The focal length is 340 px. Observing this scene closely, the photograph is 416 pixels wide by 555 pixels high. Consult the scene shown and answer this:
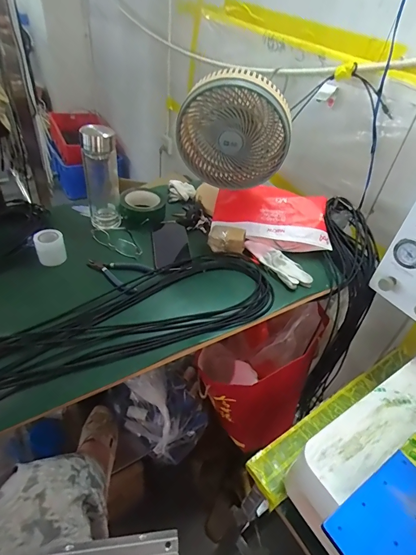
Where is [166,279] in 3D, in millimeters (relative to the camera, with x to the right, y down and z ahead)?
(-79, 3, 644)

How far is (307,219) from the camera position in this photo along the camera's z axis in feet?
2.443

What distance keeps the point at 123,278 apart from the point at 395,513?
53.1 centimetres

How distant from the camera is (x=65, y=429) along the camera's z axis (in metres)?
0.870

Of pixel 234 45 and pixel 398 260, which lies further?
pixel 234 45

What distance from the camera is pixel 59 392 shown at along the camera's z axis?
18.48 inches

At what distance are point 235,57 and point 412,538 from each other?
168.7 centimetres

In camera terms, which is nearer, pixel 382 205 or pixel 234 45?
pixel 382 205

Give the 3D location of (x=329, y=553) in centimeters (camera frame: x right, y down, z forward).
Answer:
(18.1, 41.1, 50.2)

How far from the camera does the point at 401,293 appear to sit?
67.0cm

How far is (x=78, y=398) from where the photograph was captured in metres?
0.468

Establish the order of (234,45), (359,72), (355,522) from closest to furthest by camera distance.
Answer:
(355,522) → (359,72) → (234,45)

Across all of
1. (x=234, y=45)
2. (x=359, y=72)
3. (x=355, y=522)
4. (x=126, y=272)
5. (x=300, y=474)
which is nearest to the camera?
(x=355, y=522)

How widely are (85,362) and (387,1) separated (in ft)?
3.268

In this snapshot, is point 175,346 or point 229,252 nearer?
point 175,346

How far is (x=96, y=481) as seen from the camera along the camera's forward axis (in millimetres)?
486

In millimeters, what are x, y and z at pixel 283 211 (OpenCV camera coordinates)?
(172, -148, 761)

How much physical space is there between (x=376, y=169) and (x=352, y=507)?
0.782 m

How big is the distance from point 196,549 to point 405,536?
0.814 metres

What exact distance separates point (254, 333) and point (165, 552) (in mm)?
490

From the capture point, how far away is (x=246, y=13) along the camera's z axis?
1.114m

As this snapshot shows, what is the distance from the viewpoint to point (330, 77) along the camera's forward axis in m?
0.880

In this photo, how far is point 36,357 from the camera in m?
0.501
